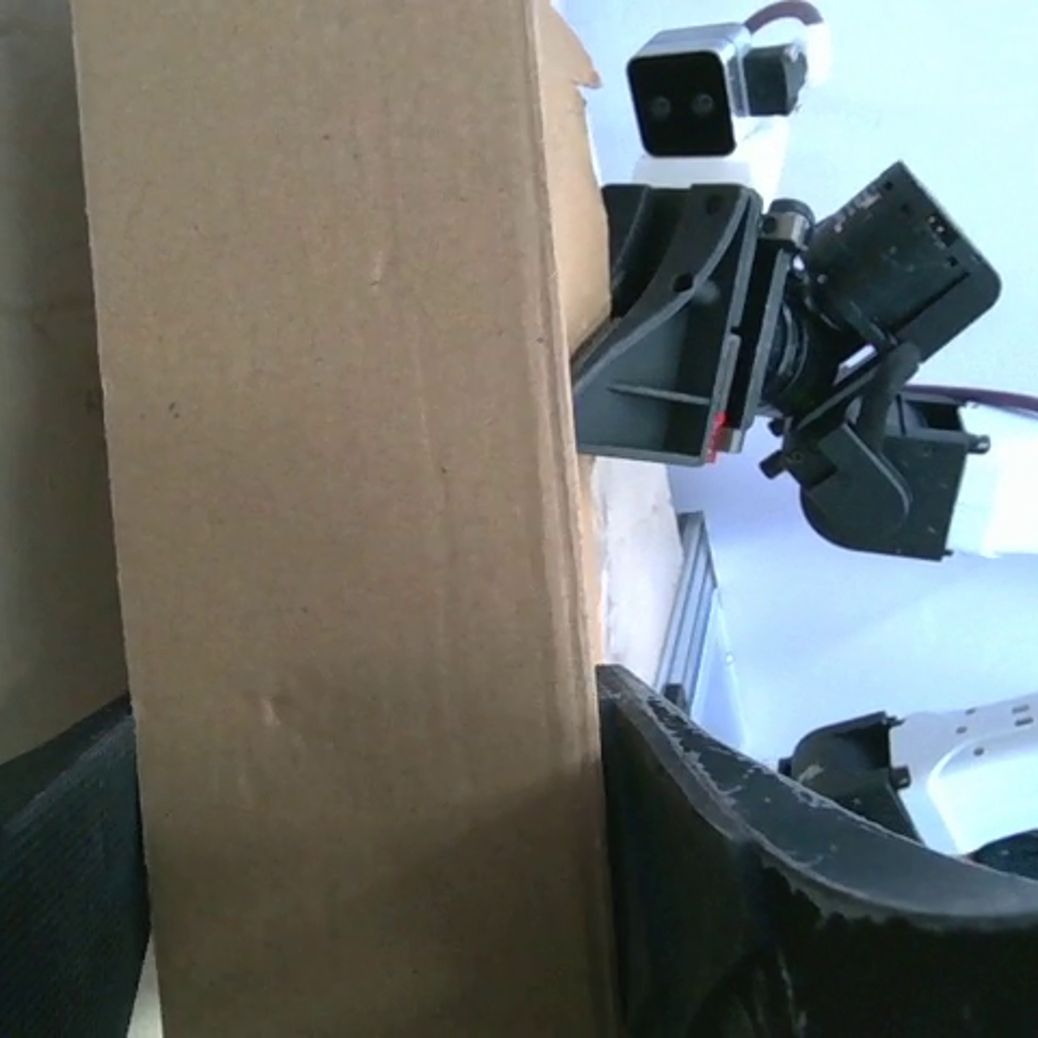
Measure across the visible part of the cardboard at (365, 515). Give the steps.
True size ≈ 5.4 cm
Opposite edges: (118, 525), (583, 508)
Apparent size = √((583 − 118)² + (525 − 508)²) = 465 px
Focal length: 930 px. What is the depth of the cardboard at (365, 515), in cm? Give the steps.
Distance = focal length × true size ÷ apparent size = 930 × 5.4 ÷ 465 = 10.8 cm
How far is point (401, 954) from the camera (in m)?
0.104
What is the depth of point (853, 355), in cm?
40.2
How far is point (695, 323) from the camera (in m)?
0.334
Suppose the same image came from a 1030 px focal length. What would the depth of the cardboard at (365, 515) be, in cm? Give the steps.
Distance = focal length × true size ÷ apparent size = 1030 × 5.4 ÷ 465 = 12.0 cm
